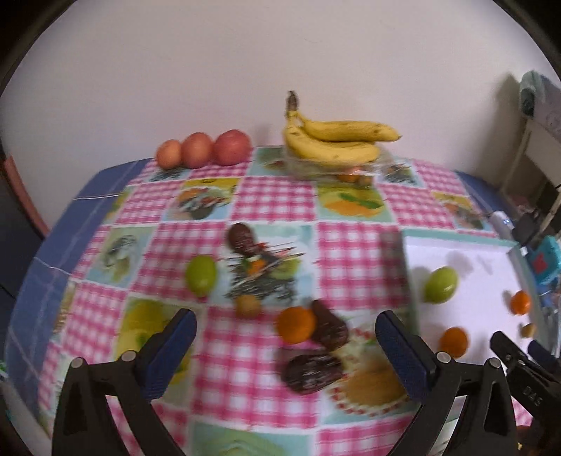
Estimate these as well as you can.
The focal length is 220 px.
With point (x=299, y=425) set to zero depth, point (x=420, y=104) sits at 18.4 centimetres.
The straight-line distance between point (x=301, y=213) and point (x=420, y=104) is 38.8 centimetres.
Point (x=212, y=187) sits 35.5 centimetres from the camera.
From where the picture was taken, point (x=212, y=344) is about 19.6 centimetres away.
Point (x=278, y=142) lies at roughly 45.4 centimetres from the camera.
